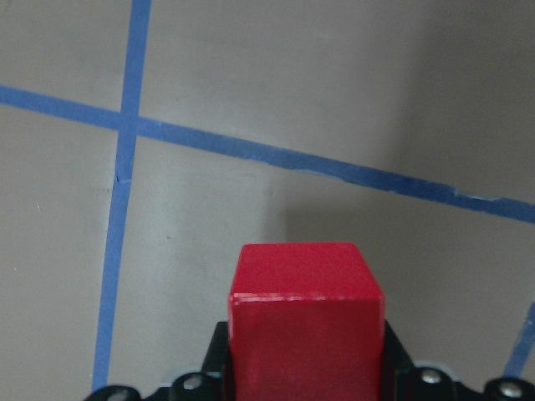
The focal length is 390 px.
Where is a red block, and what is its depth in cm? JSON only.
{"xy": [307, 301], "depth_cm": 12.8}
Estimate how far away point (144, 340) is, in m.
0.242
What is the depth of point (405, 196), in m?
0.204
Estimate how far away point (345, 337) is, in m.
0.129
